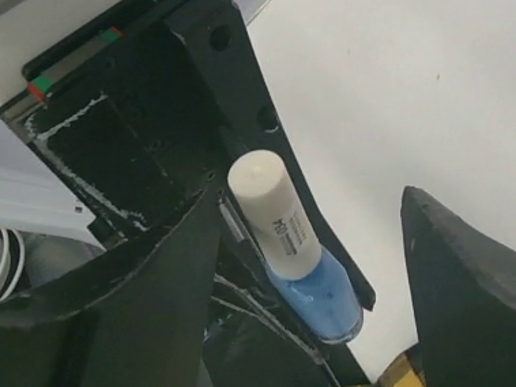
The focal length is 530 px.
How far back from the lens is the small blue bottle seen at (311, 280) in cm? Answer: 15.9
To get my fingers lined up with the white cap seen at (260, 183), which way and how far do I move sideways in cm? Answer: left 1.2
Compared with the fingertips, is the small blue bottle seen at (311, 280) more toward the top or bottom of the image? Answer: bottom
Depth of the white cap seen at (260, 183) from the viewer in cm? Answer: 13.3
